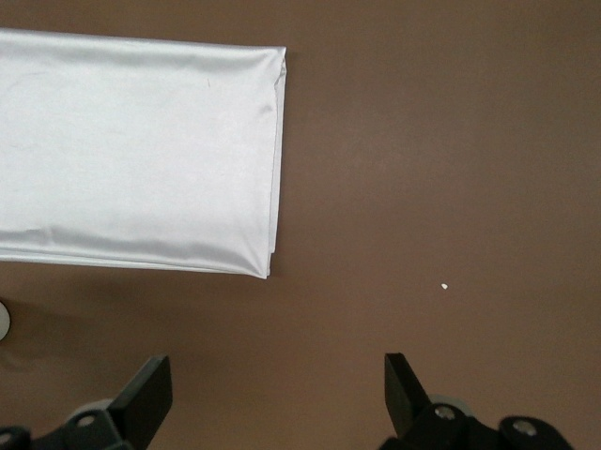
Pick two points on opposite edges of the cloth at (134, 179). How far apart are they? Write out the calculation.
Actual span: about 35.0 cm
Opposite edges: (129, 266), (144, 39)
Span in the image = sqrt((144 - 129)^2 + (266 - 39)^2) = 227 px
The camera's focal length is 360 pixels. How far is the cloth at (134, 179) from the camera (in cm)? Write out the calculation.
Depth = focal length * actual span / span in the image = 360 * 35.0 / 227 = 55.5 cm
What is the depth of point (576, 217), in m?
0.579
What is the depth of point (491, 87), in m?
0.556
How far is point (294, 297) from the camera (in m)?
0.594
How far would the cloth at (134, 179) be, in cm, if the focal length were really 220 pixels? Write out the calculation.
Depth = focal length * actual span / span in the image = 220 * 35.0 / 227 = 33.9 cm
